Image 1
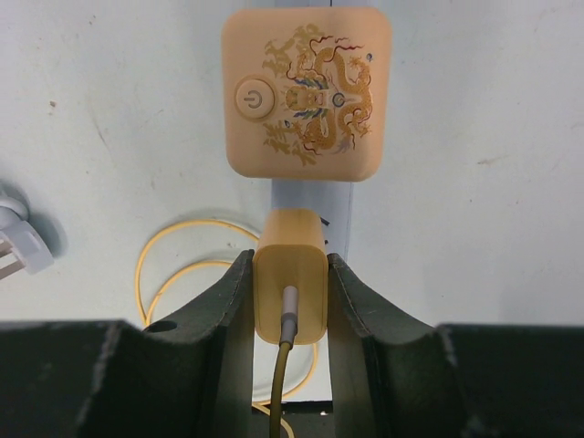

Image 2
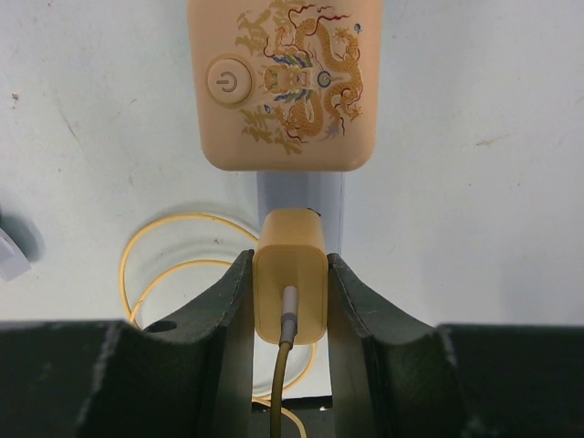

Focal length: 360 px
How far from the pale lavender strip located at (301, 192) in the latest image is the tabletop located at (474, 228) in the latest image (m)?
Roughly 0.10 meters in a straight line.
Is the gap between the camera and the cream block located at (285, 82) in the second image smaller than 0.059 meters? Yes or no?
no
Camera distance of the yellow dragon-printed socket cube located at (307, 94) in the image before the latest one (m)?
I'd say 0.12 meters.
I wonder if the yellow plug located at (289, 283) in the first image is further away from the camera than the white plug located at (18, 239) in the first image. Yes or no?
no
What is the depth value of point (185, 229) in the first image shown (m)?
Looks like 0.24 meters.
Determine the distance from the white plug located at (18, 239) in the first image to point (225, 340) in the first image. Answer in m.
0.23 meters
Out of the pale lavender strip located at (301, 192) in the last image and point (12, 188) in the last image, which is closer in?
It's the pale lavender strip located at (301, 192) in the last image.
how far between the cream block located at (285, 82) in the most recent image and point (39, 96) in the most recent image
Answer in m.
~0.18 meters
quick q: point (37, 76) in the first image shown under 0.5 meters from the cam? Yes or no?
yes
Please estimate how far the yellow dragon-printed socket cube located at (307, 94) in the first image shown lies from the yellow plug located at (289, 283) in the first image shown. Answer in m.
0.07 meters or so.
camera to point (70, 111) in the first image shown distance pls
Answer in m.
0.23 meters, roughly.
